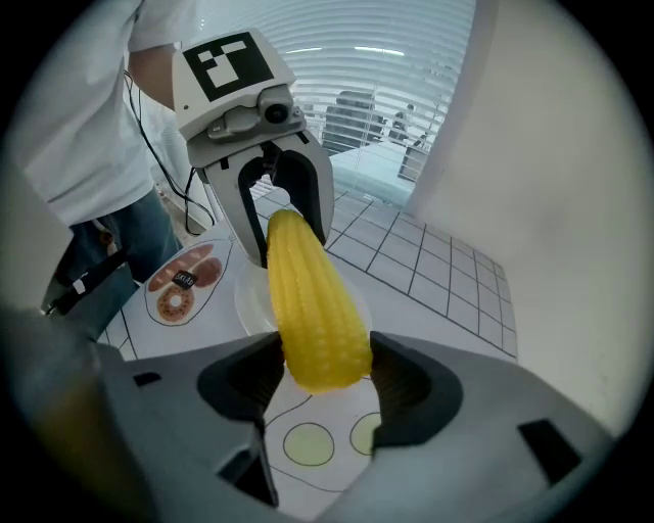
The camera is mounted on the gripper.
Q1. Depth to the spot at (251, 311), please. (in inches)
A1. 6.3 inches

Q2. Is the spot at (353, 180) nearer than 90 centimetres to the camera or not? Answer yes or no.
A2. yes

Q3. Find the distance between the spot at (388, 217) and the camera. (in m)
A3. 0.314 metres

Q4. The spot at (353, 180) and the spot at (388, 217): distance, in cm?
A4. 16.4 centimetres

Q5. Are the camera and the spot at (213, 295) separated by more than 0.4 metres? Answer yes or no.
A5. no

